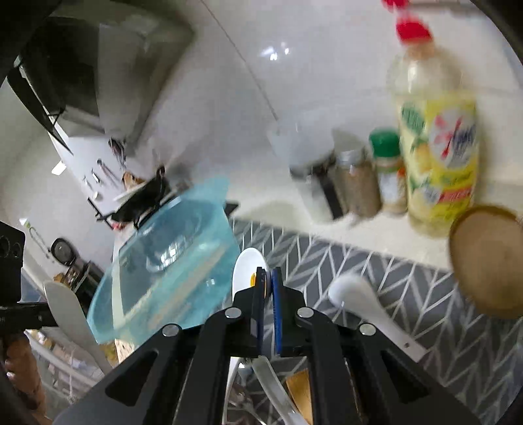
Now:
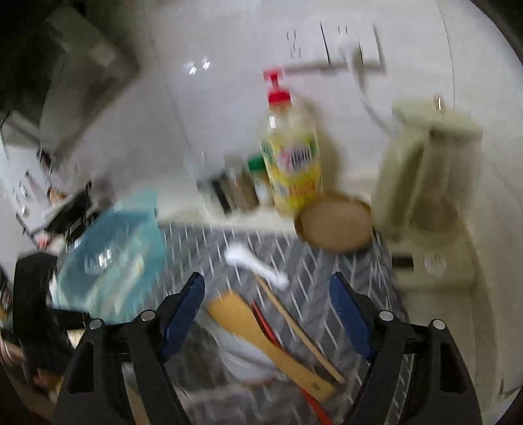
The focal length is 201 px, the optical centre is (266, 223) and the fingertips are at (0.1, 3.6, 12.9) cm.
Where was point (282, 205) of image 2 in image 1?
[422, 213]
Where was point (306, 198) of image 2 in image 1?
[459, 207]
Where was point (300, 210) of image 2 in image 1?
[453, 224]
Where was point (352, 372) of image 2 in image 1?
out of view
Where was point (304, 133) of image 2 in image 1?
[465, 96]
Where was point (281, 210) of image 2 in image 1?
[419, 221]
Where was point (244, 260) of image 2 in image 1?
[359, 302]
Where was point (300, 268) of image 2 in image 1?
[443, 328]
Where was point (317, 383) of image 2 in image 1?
out of view
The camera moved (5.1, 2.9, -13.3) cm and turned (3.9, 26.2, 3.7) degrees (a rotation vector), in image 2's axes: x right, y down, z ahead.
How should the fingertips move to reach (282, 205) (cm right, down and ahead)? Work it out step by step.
Same point in image 1: (422, 213)
Lens distortion: too large to triangulate
Estimated depth ≈ 37.9 cm
Right of the camera ≈ 2.9 cm
Down from the camera ≈ -3.3 cm
From the fingertips = (right, down, depth) − fingertips = (2.9, -3.3, 37.9) − (0.1, 3.6, 12.9) = (2.8, -6.9, 25.0) cm
Between the fingers? no
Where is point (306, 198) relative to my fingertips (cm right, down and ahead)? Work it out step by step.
Same point in image 1: (459, 207)
Lens distortion: too large to triangulate
Estimated depth ≈ 35.4 cm
Right of the camera = (x − centre x) × depth / focal length = (306 − 266) × 35.4 / 201 = 7.0 cm
Down from the camera = (y − centre y) × depth / focal length = (198 − 223) × 35.4 / 201 = -4.4 cm
From the fingertips = (right, down, depth) − fingertips = (7.0, -4.4, 35.4) − (0.1, 3.6, 12.9) = (6.9, -8.0, 22.5) cm
Between the fingers? no
